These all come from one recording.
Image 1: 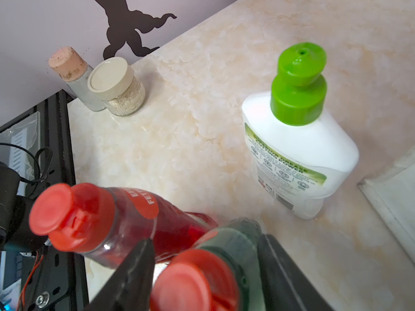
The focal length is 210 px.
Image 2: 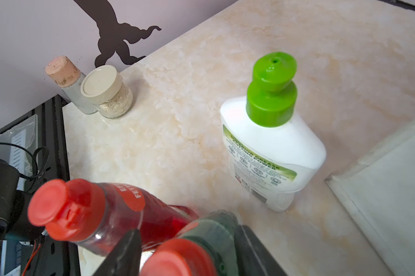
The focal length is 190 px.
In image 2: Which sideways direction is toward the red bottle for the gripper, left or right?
left
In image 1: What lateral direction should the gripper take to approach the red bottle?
left
